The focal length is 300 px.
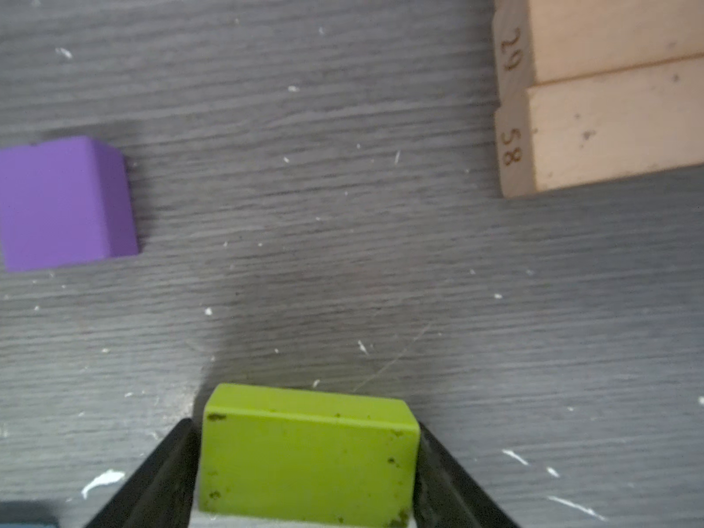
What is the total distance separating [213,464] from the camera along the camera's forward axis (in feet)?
0.24

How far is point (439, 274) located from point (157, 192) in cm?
9.0

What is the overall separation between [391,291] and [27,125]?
120 millimetres

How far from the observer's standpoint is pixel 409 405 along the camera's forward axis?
9.9 cm

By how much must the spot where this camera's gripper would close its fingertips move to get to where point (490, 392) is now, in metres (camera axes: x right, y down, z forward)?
(0.059, -0.012, 0.009)

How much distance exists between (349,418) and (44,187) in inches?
3.81

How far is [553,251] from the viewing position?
0.10 meters

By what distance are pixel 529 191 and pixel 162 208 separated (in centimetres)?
10.4

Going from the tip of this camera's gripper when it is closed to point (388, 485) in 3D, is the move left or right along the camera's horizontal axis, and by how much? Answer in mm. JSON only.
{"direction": "right", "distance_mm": 24}

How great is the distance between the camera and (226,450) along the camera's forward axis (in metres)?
0.07

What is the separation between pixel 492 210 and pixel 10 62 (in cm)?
15.0

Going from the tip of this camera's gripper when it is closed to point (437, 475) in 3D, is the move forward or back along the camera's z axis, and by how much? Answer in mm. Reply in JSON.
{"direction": "back", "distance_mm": 19}

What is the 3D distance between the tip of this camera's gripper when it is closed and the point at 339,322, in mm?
35

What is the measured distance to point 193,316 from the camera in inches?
3.40

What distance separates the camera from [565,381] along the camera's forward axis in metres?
0.10

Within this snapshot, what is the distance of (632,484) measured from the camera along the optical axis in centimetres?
11.1

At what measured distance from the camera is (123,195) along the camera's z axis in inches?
3.02

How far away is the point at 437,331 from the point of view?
0.321 ft

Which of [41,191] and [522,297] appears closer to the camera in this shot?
[41,191]

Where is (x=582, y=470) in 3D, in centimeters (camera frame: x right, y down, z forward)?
(7.4, 6.3, 10.9)

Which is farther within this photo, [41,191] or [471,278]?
[471,278]

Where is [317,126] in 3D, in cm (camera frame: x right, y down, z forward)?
(-1.1, -3.9, 8.8)

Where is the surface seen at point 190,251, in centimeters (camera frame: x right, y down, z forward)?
(-5.0, -0.3, 8.5)

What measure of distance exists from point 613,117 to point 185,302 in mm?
125

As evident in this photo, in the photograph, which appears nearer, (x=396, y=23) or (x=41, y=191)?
(x=41, y=191)
